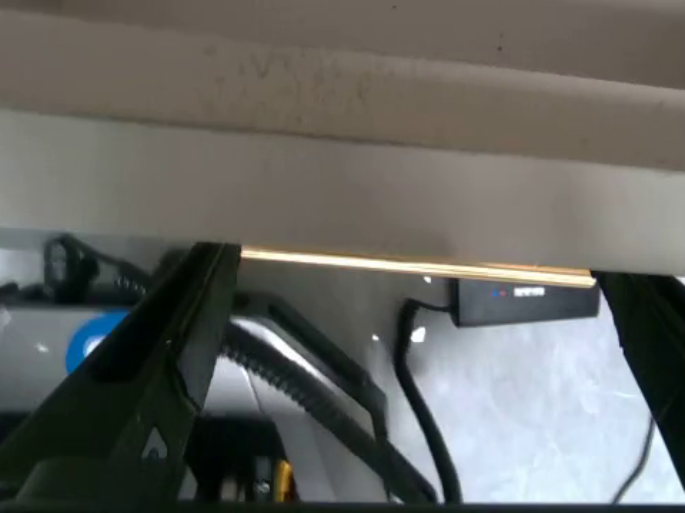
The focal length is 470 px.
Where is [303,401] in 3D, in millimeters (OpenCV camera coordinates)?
(-35, 132, 430)

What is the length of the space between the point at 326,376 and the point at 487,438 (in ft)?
1.56

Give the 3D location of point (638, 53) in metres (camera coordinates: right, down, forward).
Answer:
(0.150, -0.103, 0.222)

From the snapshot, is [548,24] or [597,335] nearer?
[548,24]

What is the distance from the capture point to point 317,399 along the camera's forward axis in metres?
0.43

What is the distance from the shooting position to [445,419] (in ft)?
2.50

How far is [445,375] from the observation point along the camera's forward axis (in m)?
0.73

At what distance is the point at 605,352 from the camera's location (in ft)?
2.37

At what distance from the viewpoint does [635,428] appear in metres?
0.77

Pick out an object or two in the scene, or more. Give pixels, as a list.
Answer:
- handle (356,260)

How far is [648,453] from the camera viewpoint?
786 millimetres

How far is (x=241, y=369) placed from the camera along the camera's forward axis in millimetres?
418

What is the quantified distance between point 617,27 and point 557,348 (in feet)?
1.97

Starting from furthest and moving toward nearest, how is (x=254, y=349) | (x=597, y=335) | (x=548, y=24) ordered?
(x=597, y=335) → (x=254, y=349) → (x=548, y=24)

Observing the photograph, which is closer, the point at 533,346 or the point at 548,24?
the point at 548,24

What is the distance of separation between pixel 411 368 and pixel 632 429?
1.375 feet

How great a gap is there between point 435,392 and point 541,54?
61.5 cm

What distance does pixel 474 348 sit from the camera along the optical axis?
71.8cm
